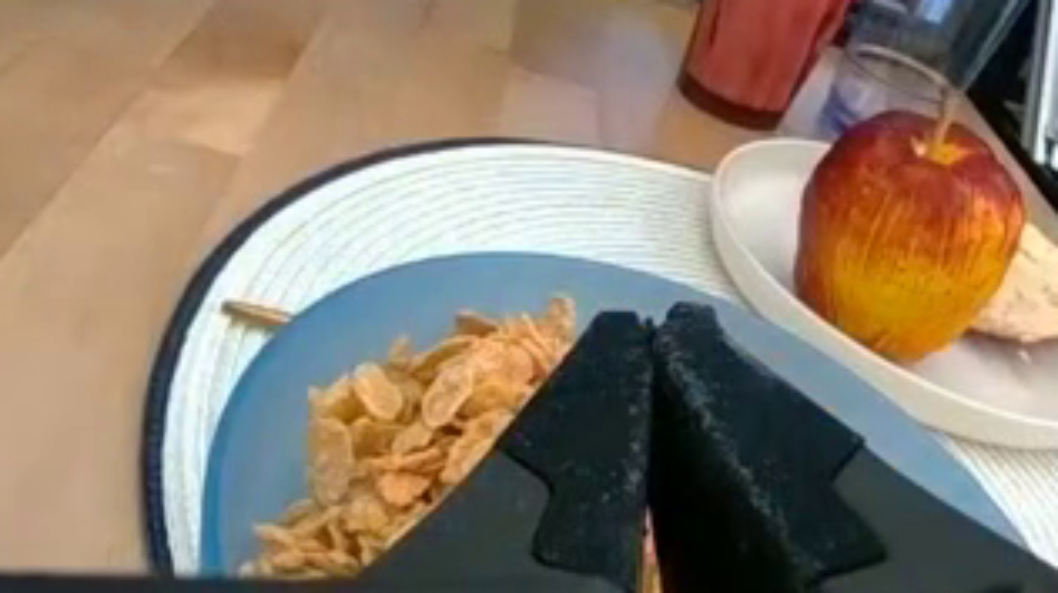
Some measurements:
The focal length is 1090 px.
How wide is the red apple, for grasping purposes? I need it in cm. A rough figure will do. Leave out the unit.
8
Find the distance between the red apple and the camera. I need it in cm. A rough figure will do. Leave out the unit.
37
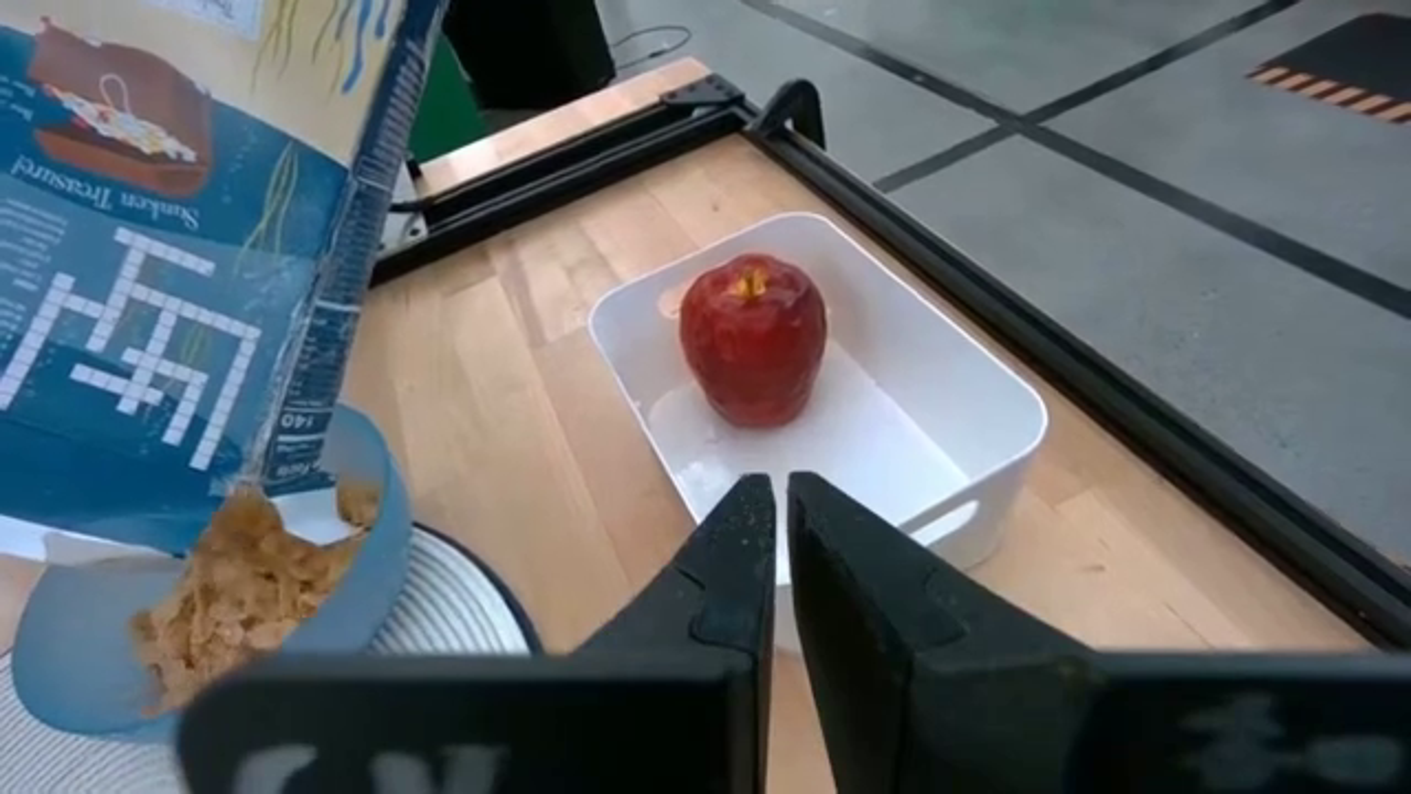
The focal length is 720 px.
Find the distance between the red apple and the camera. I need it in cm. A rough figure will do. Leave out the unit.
34
